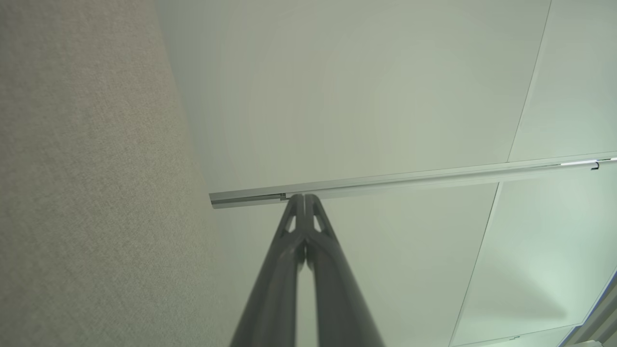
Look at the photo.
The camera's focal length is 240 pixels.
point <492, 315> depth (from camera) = 45.9 inches
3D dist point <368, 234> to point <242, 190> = 18.8 inches
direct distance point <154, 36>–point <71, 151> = 8.3 inches
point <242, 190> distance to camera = 29.1 inches
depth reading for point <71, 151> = 6.1 inches
